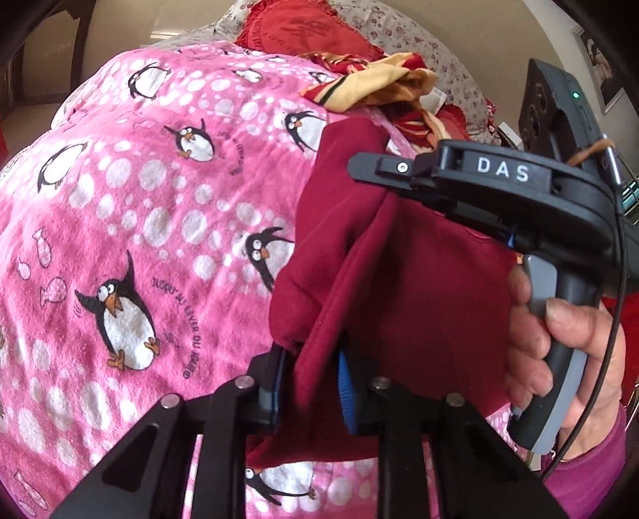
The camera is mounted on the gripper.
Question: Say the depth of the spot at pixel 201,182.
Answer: 147 mm

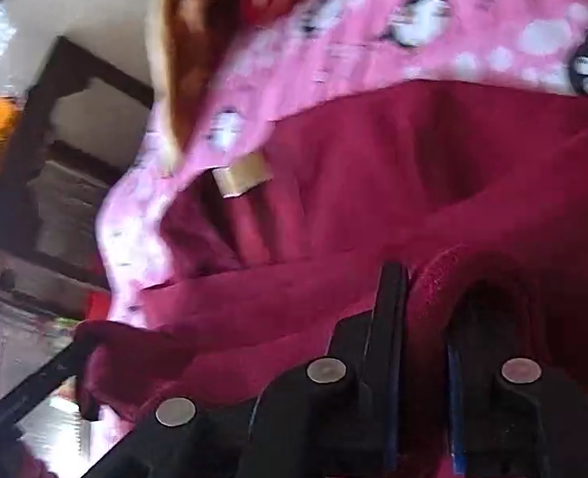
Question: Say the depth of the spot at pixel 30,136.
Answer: 1512 mm

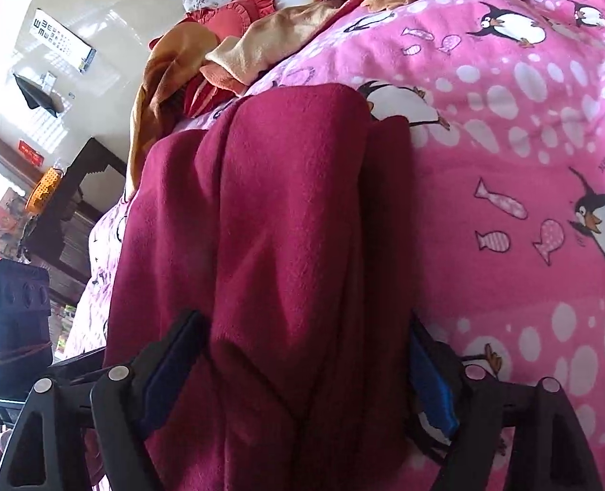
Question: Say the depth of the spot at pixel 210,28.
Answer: 573 mm

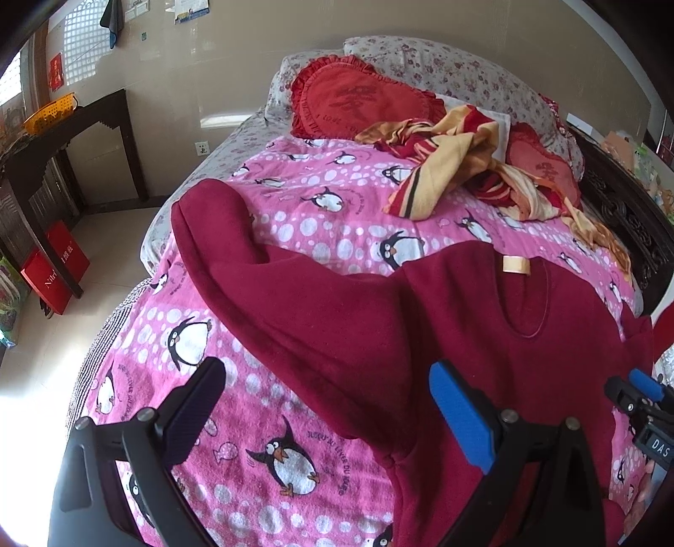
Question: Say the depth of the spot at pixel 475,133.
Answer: 268 mm

